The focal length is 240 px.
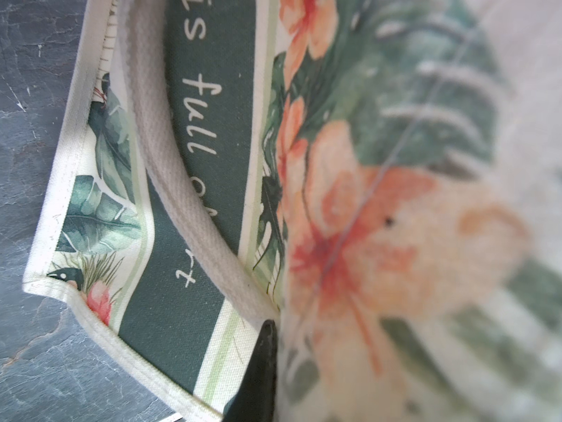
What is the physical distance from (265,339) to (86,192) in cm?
20.6

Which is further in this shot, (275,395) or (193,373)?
(193,373)

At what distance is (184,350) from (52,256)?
143 millimetres

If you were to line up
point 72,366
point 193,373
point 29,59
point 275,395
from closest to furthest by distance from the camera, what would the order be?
1. point 275,395
2. point 193,373
3. point 29,59
4. point 72,366

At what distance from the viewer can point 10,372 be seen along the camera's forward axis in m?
0.214

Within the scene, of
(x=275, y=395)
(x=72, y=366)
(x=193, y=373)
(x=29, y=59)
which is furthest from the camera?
(x=72, y=366)

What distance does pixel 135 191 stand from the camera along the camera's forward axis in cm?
18.5

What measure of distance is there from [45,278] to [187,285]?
138 millimetres

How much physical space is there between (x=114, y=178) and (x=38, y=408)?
21.7 centimetres

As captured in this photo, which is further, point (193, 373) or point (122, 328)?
point (122, 328)

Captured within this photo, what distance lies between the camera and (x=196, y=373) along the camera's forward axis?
0.161 metres

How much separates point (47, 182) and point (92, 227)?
0.051 m

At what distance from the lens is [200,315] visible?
0.163 m

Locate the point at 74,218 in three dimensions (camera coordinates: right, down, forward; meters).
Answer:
(-0.175, 0.006, 0.204)

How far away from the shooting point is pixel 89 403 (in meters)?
0.246

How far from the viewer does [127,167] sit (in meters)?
0.186

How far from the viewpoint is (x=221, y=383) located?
15.5 cm

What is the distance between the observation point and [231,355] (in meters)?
0.154

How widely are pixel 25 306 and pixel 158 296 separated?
0.441 feet

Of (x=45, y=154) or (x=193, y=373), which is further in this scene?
(x=45, y=154)

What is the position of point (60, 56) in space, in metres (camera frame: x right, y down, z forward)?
(-0.178, -0.118, 0.193)

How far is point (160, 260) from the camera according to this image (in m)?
0.182

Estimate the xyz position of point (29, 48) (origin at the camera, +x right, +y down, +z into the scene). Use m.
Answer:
(-0.195, -0.118, 0.185)
